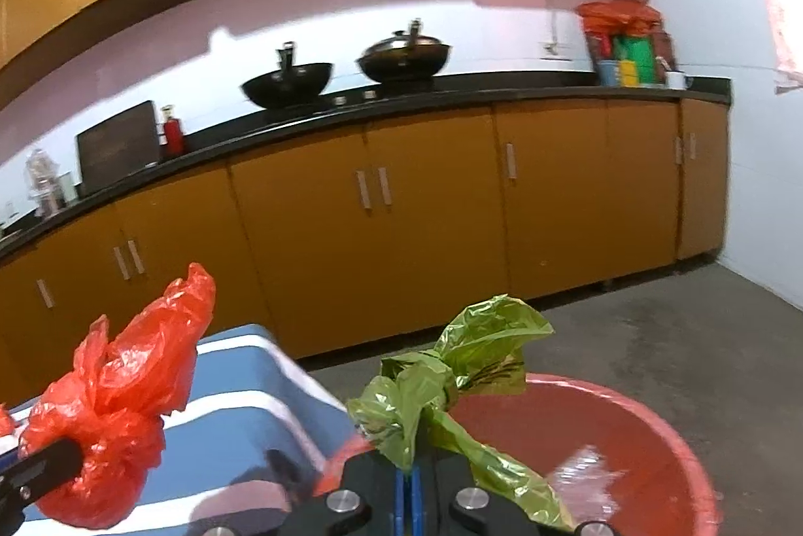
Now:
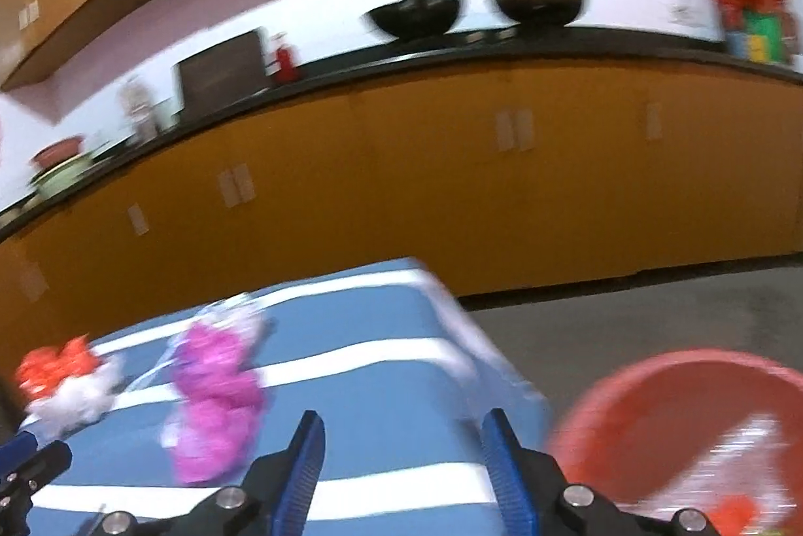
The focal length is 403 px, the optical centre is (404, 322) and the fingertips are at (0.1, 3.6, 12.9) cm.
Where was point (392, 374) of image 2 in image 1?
[225, 419]
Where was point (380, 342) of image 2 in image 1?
[221, 395]
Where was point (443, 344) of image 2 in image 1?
[270, 393]
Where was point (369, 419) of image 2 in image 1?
[205, 454]
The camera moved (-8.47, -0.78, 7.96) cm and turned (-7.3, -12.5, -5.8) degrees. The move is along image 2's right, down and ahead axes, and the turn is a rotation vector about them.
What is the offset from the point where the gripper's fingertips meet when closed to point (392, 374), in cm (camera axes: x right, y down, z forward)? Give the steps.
Same point in image 1: (225, 419)
Lens distortion: too large to triangulate
Depth by eye ≈ 30.0 cm
Right of the camera = (x - centre x) * depth / focal length = (392 - 404) * 30.0 / 403 = -0.9 cm
Down from the camera = (y - centre y) * depth / focal length = (374 - 322) * 30.0 / 403 = 3.9 cm
From the fingertips = (right, down, depth) - fingertips = (-0.9, 3.9, 30.0) - (0.1, 3.6, 12.9) = (-1.0, 0.3, 17.1) cm
Would closing now pinch that exact spot? no
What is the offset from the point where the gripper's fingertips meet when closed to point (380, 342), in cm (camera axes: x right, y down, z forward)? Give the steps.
Same point in image 1: (221, 395)
Lens distortion: too large to triangulate
Depth by eye ≈ 33.5 cm
Right of the camera = (x - centre x) * depth / focal length = (380 - 404) * 33.5 / 403 = -2.0 cm
Down from the camera = (y - centre y) * depth / focal length = (342 - 322) * 33.5 / 403 = 1.7 cm
From the fingertips = (right, down, depth) - fingertips = (-2.0, 1.7, 33.5) - (0.1, 3.6, 12.9) = (-2.1, -1.9, 20.6) cm
Would closing now pinch that exact spot? no
